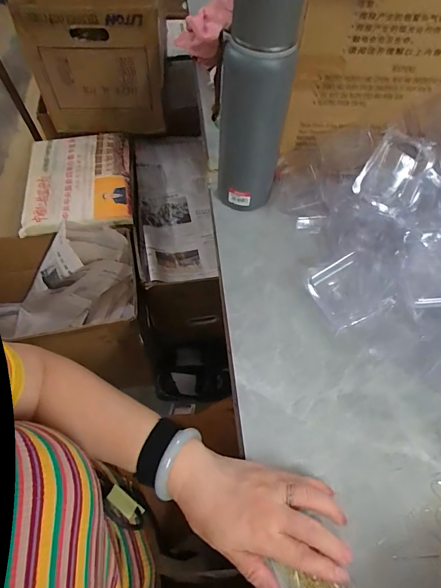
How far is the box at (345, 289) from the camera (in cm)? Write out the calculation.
Edges: (317, 306), (387, 271)
True span ≈ 9.9 cm
Apparent span = sqrt((387 - 317)^2 + (306 - 271)^2) = 78 px
Focal length ≈ 360 px
Depth = focal length * true span / apparent span = 360 * 9.9 / 78 = 45.7 cm
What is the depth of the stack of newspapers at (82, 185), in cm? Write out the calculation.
Edges: (25, 191), (131, 191)
True span ≈ 28.5 cm
Apparent span = 131 - 25 = 106 px
Depth = focal length * true span / apparent span = 360 * 28.5 / 106 = 96.8 cm
